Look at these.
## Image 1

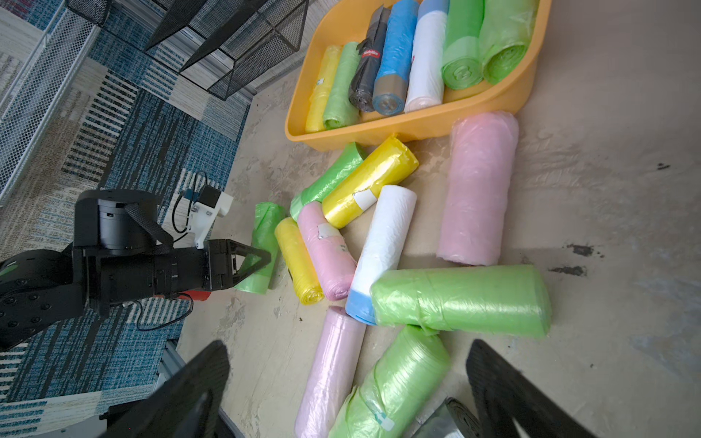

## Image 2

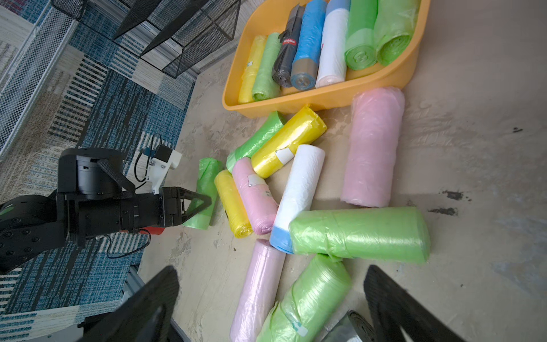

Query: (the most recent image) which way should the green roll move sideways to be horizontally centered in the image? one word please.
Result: left
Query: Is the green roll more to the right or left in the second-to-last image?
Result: right
